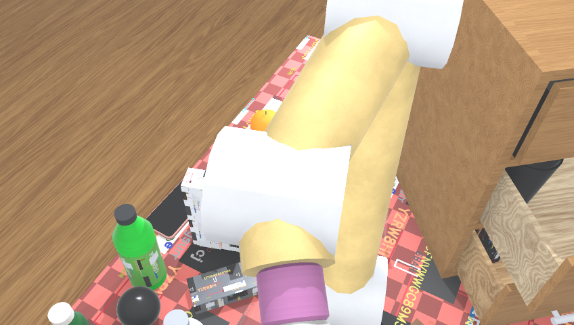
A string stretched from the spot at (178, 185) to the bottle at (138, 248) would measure 249 mm.
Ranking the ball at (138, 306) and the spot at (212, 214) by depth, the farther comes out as the ball at (138, 306).
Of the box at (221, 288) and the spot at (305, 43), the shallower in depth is the box at (221, 288).
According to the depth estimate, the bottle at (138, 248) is 766 mm from the camera.
